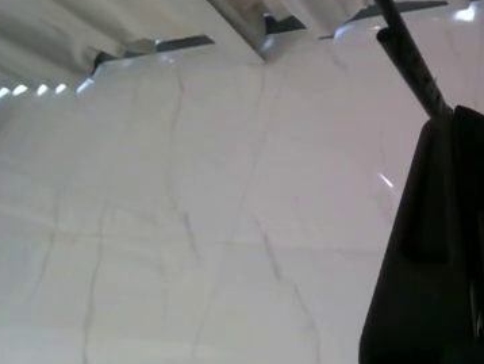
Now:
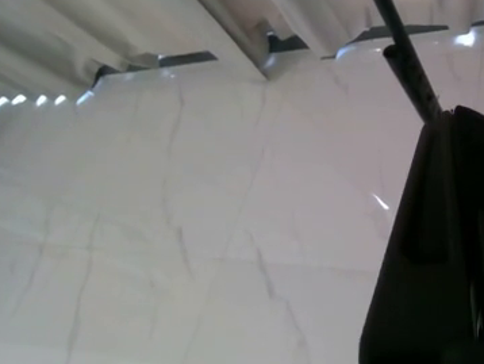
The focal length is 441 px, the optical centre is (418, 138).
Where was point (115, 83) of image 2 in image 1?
[114, 70]
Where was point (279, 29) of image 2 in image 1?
[275, 10]
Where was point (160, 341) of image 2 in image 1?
[172, 325]
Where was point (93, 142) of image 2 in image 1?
[96, 130]
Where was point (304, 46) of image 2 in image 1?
[302, 27]
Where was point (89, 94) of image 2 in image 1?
[89, 81]
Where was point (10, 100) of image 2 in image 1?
[11, 91]
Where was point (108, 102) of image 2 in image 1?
[108, 89]
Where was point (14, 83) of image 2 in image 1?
[14, 73]
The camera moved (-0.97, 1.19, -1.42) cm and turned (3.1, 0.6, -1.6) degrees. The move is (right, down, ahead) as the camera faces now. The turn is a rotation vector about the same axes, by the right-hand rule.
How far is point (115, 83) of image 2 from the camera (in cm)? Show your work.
In image 1: (114, 70)
Lens distortion: too large to triangulate
Estimated depth ≈ 220.4 cm
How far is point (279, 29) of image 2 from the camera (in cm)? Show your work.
In image 1: (275, 10)
Lens distortion: small
Corrected for the turn = (275, 10) rotated by (-3.1, -0.6, 1.6) degrees = (275, 31)
Disparity in x = 275 - 279 = -4 px, too small to triangulate
Estimated depth ≈ 180.9 cm
